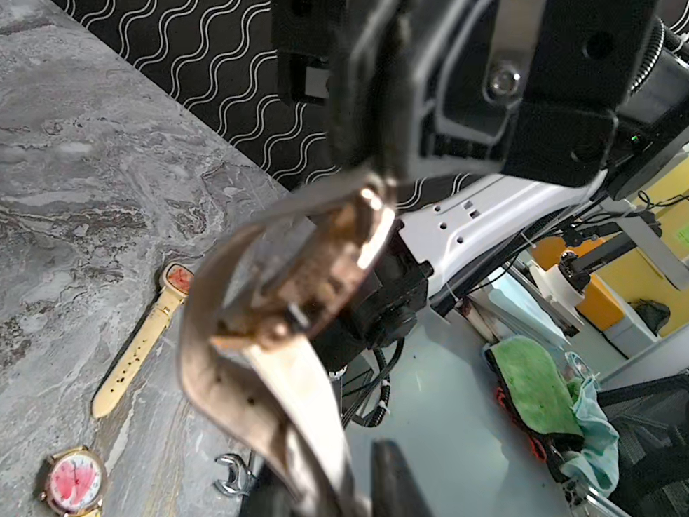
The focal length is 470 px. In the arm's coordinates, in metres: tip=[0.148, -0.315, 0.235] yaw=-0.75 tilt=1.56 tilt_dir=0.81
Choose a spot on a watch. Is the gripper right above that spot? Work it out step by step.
Watch: pixel (152, 325)
Going straight down, the gripper lands: below the image
Offset right in the image: about -0.013 m
Offset up in the image: about 0.225 m
Image right, in the arm's axes = (cos(yaw), sin(yaw)) = (cos(-0.75), sin(-0.75)) = (0.732, -0.682)
Image up, in the arm's axes = (-sin(yaw), cos(yaw)) = (0.682, 0.732)
Move = offset right * image right + offset up * image up = -0.013 * (0.732, -0.682) + 0.225 * (0.682, 0.732) = (0.144, 0.174) m
Target = tip + move = (0.148, -0.315) + (0.144, 0.174) = (0.292, -0.141) m
Distance to move = sqrt(0.144^2 + 0.174^2) = 0.226 m
Lined up (within 0.02 m)? 0.226 >= 0.02, so no
